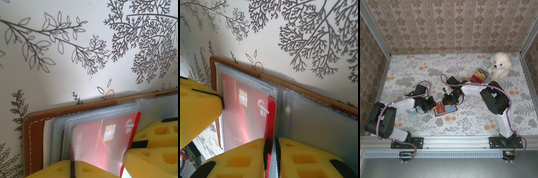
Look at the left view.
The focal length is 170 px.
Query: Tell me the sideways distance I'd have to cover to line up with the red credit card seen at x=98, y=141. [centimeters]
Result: 1.6 cm right.
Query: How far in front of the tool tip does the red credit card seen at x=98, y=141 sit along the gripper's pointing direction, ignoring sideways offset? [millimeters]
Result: 14 mm.
